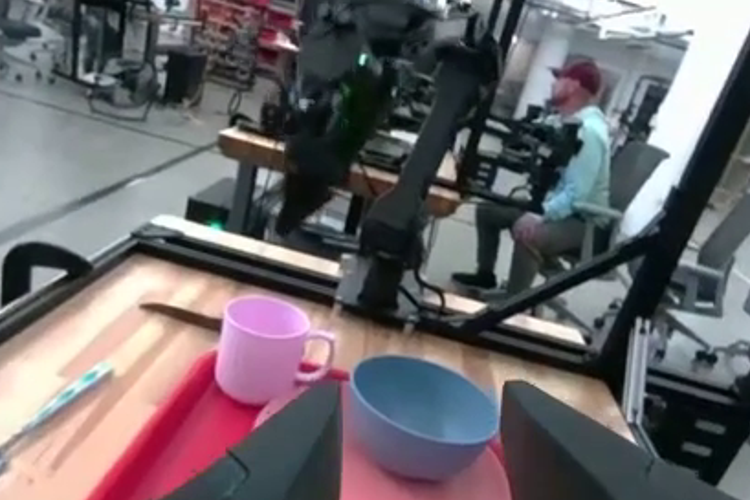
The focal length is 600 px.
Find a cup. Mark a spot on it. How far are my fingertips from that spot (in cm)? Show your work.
Where the fingertips would meet: pixel (431, 412), depth ≈ 11.0 cm
Cup: pixel (268, 332), depth ≈ 62.1 cm
Ahead = object depth - fingertip depth = 62.1 - 11.0 = 51.1 cm
Right of the fingertips ≈ -12.2 cm
Down from the fingertips ≈ 0.6 cm
Straight-line distance = sqrt(ahead^2 + right^2 + down^2) = sqrt(51.1^2 + (-12.2)^2 + 0.6^2) = 52.5 cm
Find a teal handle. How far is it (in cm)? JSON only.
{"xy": [101, 370], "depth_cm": 60.1}
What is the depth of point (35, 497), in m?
0.450
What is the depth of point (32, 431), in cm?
51.1
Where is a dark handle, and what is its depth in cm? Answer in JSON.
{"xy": [32, 255], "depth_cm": 71.7}
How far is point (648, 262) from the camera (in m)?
0.801
